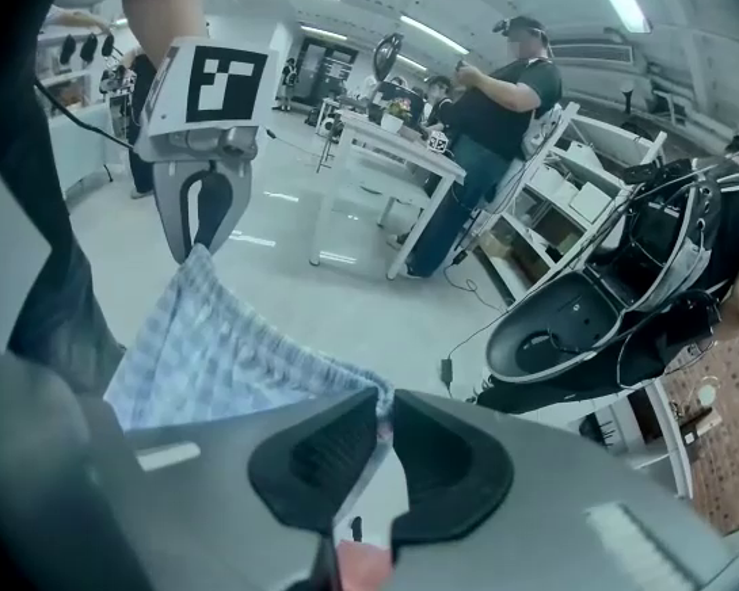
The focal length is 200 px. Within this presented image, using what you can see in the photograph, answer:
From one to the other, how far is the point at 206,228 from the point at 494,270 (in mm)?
2410

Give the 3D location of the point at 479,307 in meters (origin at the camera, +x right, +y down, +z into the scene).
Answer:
(0.873, 0.097, 1.483)

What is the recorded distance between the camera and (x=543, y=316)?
55.5 cm

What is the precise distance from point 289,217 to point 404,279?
96.1 centimetres

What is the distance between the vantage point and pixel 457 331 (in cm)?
123.9

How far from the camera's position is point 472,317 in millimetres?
1371

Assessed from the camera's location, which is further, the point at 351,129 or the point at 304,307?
the point at 304,307

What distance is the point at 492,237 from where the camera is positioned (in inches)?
73.63

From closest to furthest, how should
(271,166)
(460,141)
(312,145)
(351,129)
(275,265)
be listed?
(351,129) → (460,141) → (275,265) → (271,166) → (312,145)

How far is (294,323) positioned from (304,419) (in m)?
0.920

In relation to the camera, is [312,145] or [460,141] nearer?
[460,141]

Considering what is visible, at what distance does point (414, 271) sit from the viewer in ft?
4.544

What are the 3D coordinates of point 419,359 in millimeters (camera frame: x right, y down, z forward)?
(259, 339, 1019)

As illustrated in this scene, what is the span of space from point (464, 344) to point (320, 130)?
4974 millimetres

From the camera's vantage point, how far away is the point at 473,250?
7.081ft

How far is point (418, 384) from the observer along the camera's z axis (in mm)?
928

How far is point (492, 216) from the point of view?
6.093ft

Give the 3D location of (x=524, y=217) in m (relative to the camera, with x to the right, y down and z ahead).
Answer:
(1.798, -0.916, 1.899)

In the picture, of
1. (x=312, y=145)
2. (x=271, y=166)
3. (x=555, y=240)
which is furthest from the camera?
(x=312, y=145)

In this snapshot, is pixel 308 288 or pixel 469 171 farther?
pixel 308 288

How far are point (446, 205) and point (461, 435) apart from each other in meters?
1.135

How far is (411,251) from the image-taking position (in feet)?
4.336

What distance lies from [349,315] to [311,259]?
1.340ft
